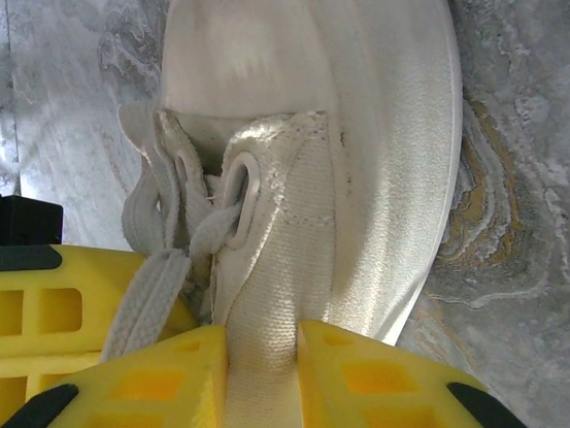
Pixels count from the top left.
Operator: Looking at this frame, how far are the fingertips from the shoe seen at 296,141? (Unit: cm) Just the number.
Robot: 4.7
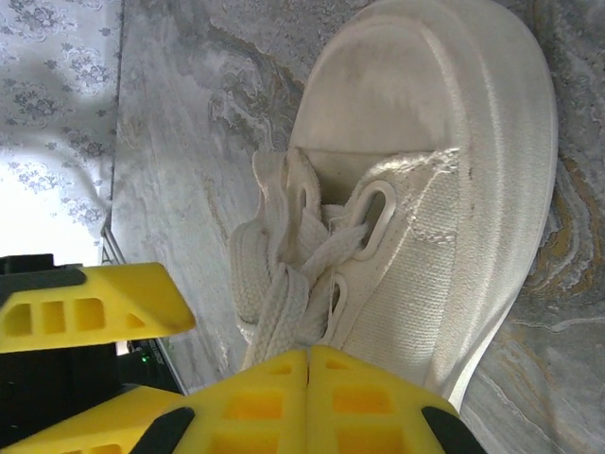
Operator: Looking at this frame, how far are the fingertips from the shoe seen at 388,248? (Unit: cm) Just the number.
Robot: 3.8
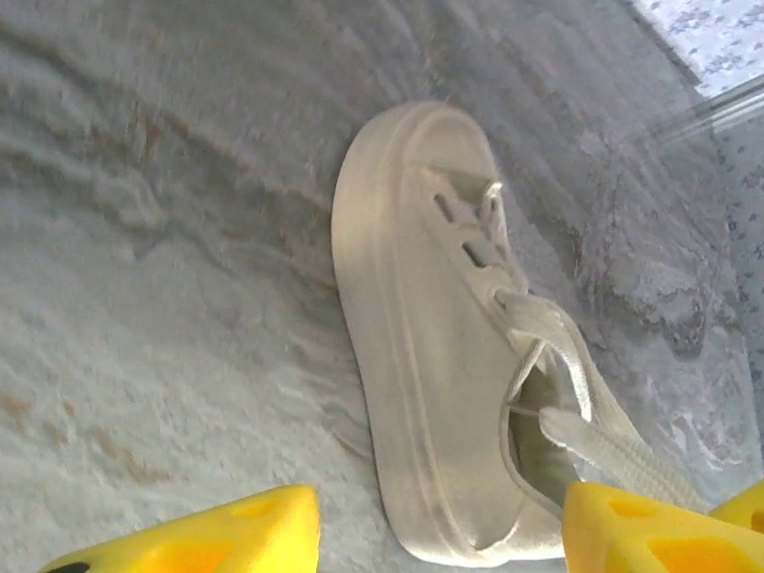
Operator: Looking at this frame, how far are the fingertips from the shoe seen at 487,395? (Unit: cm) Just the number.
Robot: 13.6
